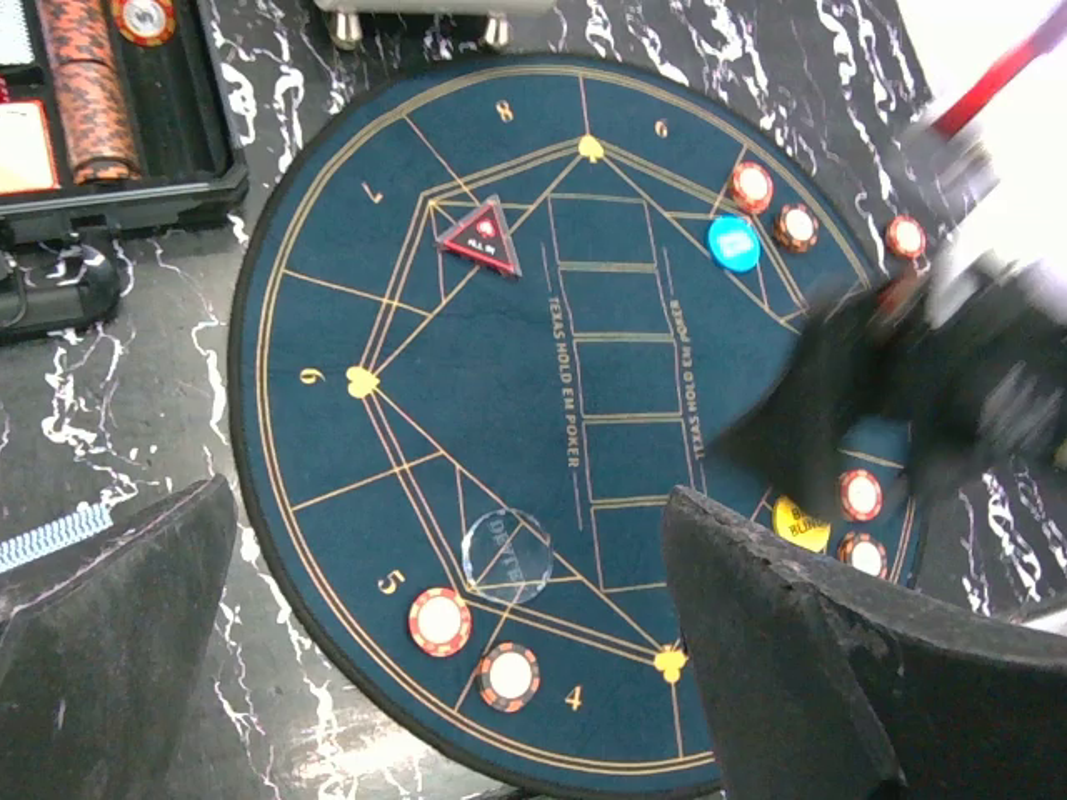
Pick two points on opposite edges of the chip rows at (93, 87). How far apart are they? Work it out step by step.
Real size ≈ 3.9 cm
Endpoints: (56, 95), (120, 82)
Size in the image = √((120 - 56)² + (95 - 82)²) = 65 px
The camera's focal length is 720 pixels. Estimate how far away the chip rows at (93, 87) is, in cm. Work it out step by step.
Distance = focal length × real size / size in the image = 720 × 3.9 / 65 = 43.2 cm
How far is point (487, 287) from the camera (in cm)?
53.9
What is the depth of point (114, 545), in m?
0.104
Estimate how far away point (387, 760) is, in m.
0.447
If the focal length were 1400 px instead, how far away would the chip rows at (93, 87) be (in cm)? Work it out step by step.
Distance = focal length × real size / size in the image = 1400 × 3.9 / 65 = 84.0 cm
